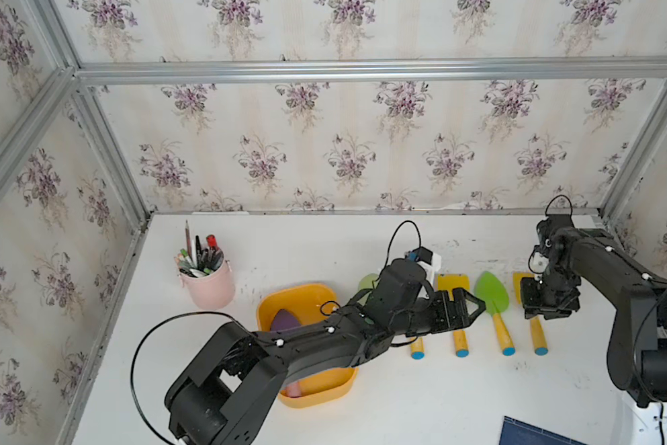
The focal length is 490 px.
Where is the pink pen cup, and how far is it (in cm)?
(203, 271), 95.8 cm
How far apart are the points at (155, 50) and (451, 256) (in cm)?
75.3
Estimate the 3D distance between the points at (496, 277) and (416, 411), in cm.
36.1
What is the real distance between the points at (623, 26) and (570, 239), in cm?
48.0
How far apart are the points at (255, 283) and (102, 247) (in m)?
0.36
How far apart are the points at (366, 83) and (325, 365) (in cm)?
64.1
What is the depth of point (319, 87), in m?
1.02
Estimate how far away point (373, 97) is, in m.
1.04
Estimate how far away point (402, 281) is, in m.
0.70
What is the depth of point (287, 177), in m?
1.19
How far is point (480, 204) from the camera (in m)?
1.28
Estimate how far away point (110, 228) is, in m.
1.14
